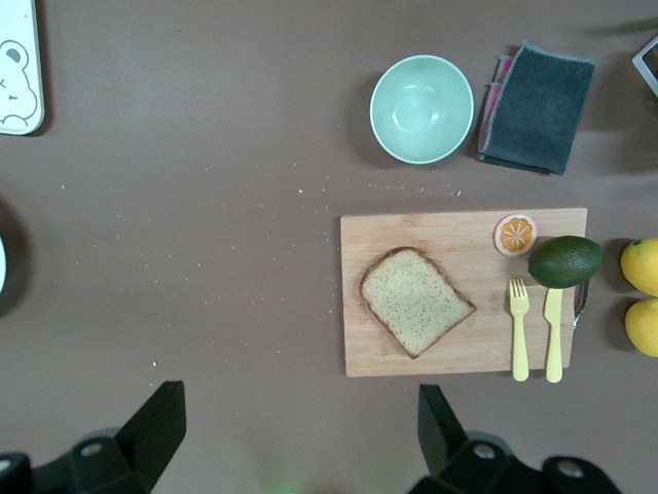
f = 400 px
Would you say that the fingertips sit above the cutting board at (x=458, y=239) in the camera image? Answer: No.
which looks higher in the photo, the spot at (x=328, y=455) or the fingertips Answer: The fingertips are higher in the photo.
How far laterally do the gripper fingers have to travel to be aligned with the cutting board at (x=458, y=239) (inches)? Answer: From here, 7.3 inches right.
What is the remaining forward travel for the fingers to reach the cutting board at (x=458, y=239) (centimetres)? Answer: Close to 37.6 centimetres.
